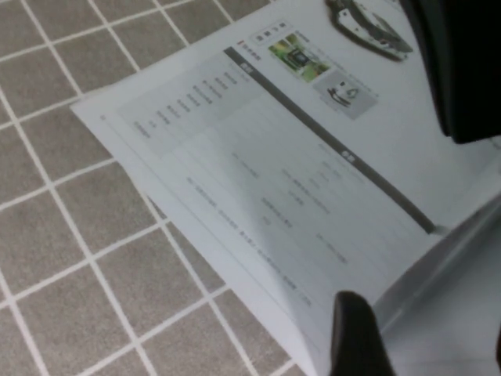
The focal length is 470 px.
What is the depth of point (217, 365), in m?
0.23
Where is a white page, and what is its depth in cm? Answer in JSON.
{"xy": [308, 199], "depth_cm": 26.3}
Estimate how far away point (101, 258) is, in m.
0.24
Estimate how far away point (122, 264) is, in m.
0.24
